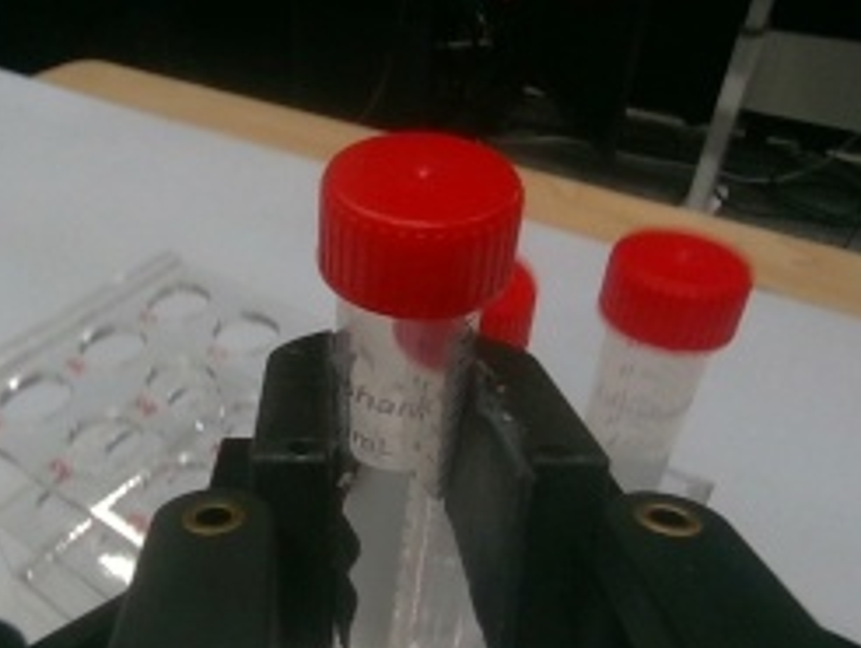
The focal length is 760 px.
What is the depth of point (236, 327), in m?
0.201
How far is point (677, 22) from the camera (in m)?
1.878
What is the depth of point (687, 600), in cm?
5.9
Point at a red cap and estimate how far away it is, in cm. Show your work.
Pixel: (421, 190)
Edge pixels: (320, 225), (519, 225)
Apparent span = 519 - 320 = 199 px
True span ~ 1.7 cm
Depth = focal length * true span / apparent span = 760 * 1.7 / 199 = 6.5 cm
